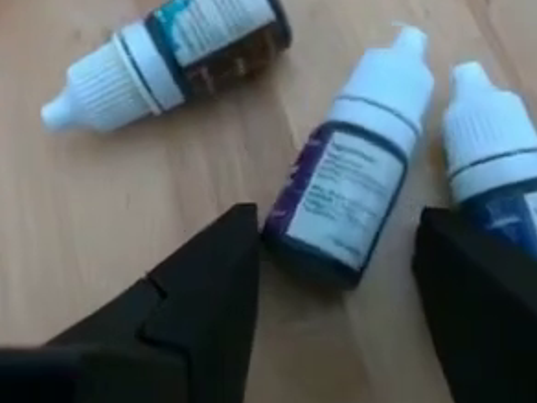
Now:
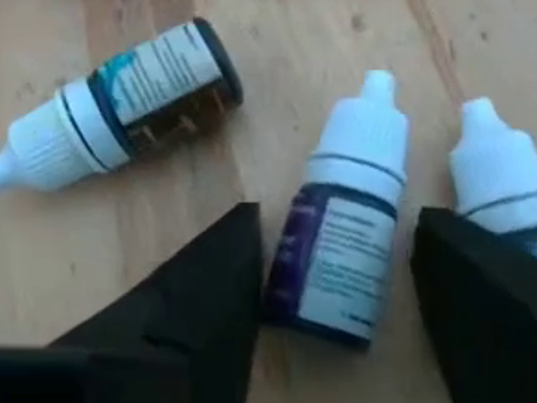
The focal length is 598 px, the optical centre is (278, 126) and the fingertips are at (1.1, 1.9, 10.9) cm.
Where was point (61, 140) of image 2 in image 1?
[122, 81]
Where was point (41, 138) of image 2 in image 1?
[102, 80]
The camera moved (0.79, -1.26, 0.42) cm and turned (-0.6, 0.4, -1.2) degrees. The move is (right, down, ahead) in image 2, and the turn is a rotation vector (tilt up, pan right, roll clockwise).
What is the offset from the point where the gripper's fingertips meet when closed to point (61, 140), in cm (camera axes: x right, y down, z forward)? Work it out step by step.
Match in image 1: (122, 81)
Lens distortion: small
Corrected for the turn = (122, 81) rotated by (0.6, -0.4, 1.2) degrees = (118, 71)
Shift in y = 71 − 140 = -69 px
Pixels from centre = 71 − 126 = -55 px
Depth = (focal length × move down − pixels from centre × move ahead) ÷ shift = (598 × (-1.26) − (-55) × 0.42) ÷ (-69) = (-753.48 − (-23.1)) ÷ (-69) = -730.38 ÷ (-69) = 10.6 cm
Right of the camera = (x − centre x) × depth ÷ focal length = (61 − 278) × 10.6 ÷ 598 = -3.8 cm
Down from the camera = (y − centre y) × depth ÷ focal length = (140 − 126) × 10.6 ÷ 598 = 0.2 cm
Offset = (right, down, depth) − fingertips = (-3.8, 0.2, 10.6) − (1.1, 1.9, 10.9) = (-4.9, -1.7, -0.3) cm
Between the fingers? maybe
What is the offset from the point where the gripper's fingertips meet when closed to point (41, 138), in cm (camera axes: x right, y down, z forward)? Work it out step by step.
Match in image 1: (102, 80)
Lens distortion: small
Corrected for the turn = (102, 80) rotated by (0.6, -0.4, 1.2) degrees = (98, 70)
Shift in y = 70 − 138 = -68 px
Pixels from centre = 70 − 126 = -56 px
Depth = (focal length × move down − pixels from centre × move ahead) ÷ shift = (598 × (-1.26) − (-56) × 0.42) ÷ (-68) = (-753.48 − (-23.52)) ÷ (-68) = -729.96 ÷ (-68) = 10.7 cm
Right of the camera = (x − centre x) × depth ÷ focal length = (41 − 278) × 10.7 ÷ 598 = -4.2 cm
Down from the camera = (y − centre y) × depth ÷ focal length = (138 − 126) × 10.7 ÷ 598 = 0.2 cm
Offset = (right, down, depth) − fingertips = (-4.2, 0.2, 10.7) − (1.1, 1.9, 10.9) = (-5.3, -1.7, -0.2) cm
Between the fingers? no
